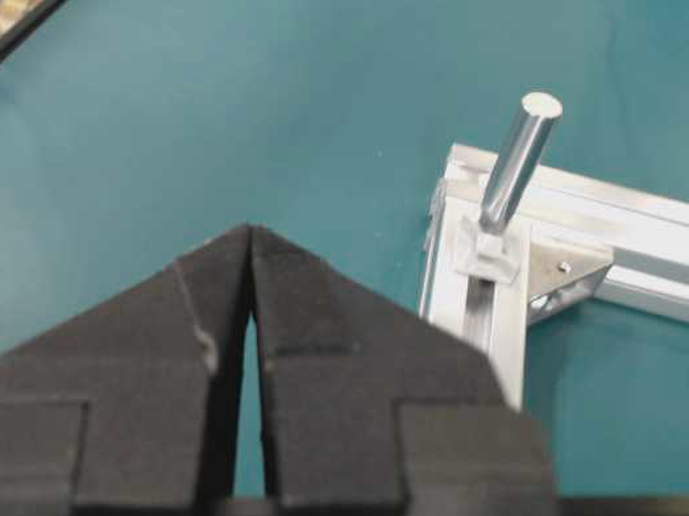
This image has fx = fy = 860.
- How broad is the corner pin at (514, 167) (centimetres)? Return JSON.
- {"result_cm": 1.2}
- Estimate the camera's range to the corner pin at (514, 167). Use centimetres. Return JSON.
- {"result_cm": 25.9}
